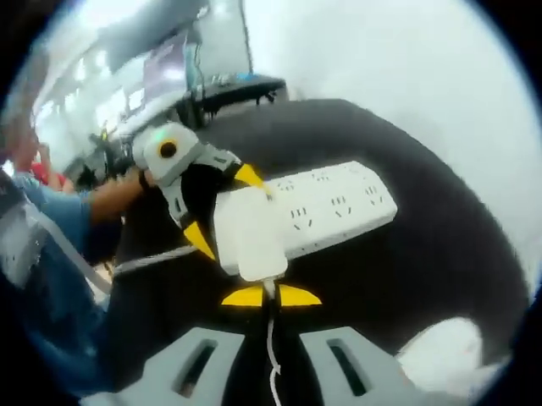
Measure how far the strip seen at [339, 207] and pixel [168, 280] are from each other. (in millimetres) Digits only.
211
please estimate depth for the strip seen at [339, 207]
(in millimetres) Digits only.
176
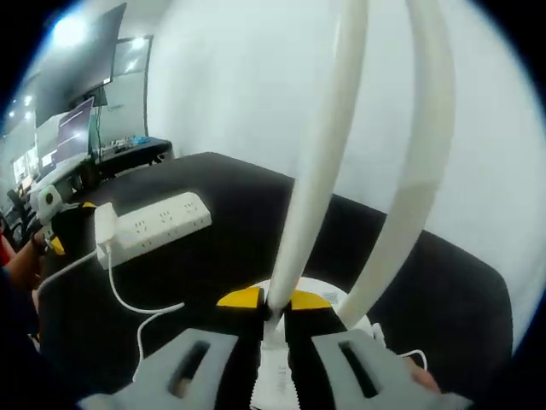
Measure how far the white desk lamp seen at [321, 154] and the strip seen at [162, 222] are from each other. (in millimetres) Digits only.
259
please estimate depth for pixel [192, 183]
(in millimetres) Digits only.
441
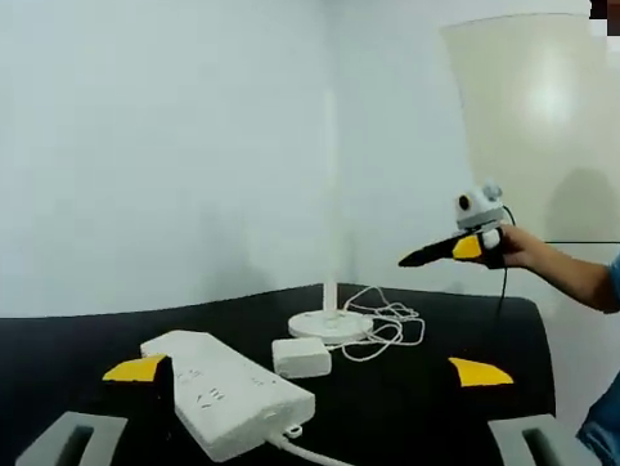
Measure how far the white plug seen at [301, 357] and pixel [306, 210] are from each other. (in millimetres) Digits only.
634
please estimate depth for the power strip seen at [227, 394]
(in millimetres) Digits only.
183
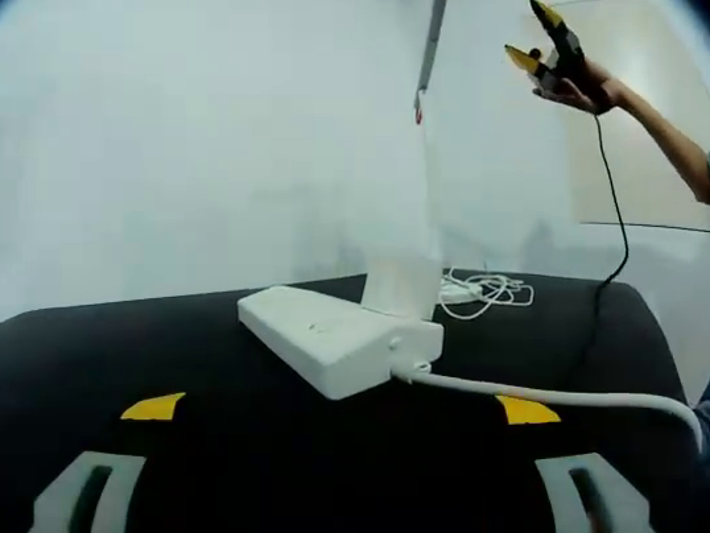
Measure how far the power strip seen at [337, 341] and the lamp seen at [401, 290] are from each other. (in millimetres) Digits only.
72
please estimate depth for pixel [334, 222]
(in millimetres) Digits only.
712
